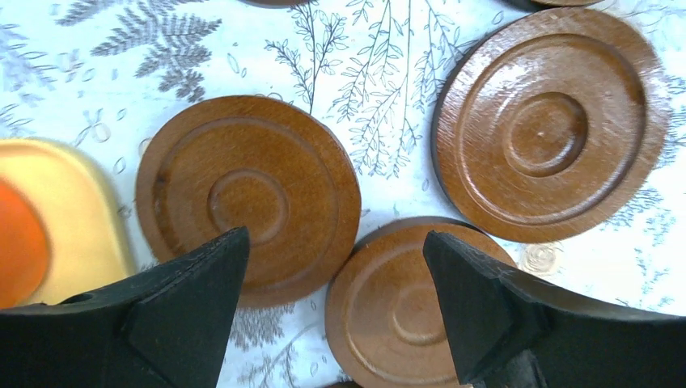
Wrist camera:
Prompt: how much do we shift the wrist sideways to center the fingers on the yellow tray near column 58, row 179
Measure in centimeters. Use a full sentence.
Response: The horizontal offset in the image from the tool tip to the yellow tray near column 58, row 179 is 14.0 cm left.

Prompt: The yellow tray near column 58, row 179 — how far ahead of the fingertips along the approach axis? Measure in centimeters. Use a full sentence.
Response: Measured along the approach axis, the fingertips are short of the yellow tray near column 58, row 179 by 3.5 cm.

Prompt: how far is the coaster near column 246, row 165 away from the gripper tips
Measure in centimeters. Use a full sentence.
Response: The coaster near column 246, row 165 lies roughly 5.9 cm from the fingertips.

